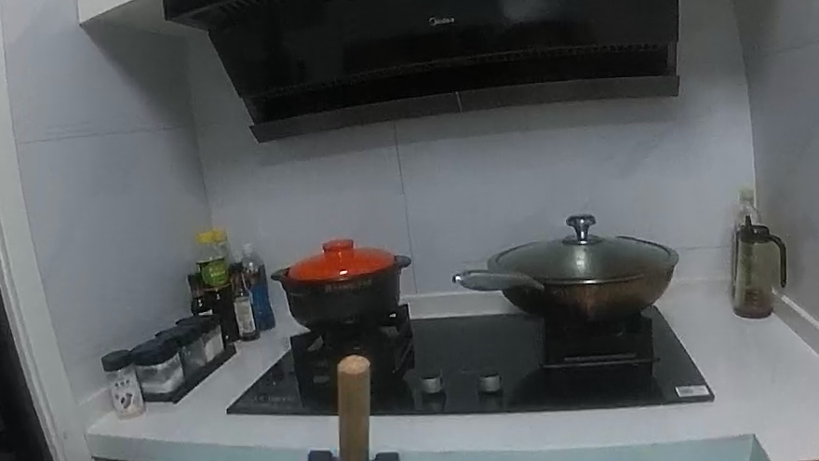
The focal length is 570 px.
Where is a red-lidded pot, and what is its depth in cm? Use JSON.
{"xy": [346, 282], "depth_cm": 94.1}
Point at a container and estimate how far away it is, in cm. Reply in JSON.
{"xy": [118, 367], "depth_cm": 91.7}
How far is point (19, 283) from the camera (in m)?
0.79
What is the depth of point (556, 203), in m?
1.12
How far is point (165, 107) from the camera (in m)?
1.17
